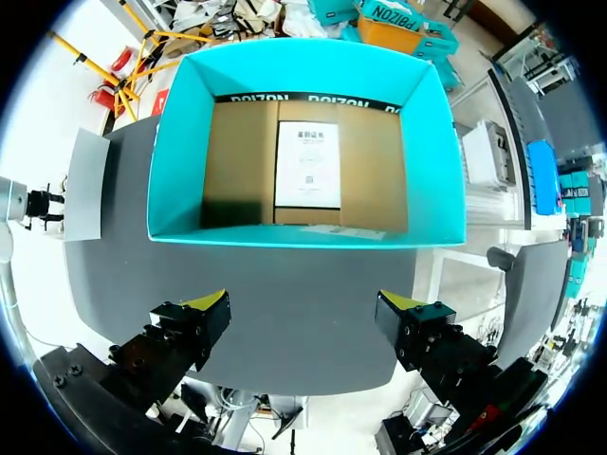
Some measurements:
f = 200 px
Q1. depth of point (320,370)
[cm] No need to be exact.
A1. Approximately 35 centimetres

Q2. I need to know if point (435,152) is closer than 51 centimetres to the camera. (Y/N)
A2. Y

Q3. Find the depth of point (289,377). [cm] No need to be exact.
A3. Approximately 35 centimetres

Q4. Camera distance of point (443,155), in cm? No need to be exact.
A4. Approximately 23 centimetres

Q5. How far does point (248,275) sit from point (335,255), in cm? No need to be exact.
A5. Approximately 16 centimetres

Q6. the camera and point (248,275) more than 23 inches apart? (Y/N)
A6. N

